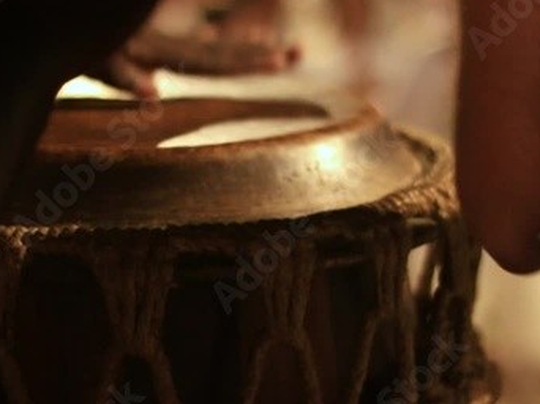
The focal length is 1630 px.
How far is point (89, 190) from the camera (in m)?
1.083
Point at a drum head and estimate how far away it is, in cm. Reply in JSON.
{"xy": [210, 157], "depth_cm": 110.2}
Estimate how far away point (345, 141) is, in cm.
116.8
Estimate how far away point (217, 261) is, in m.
1.060
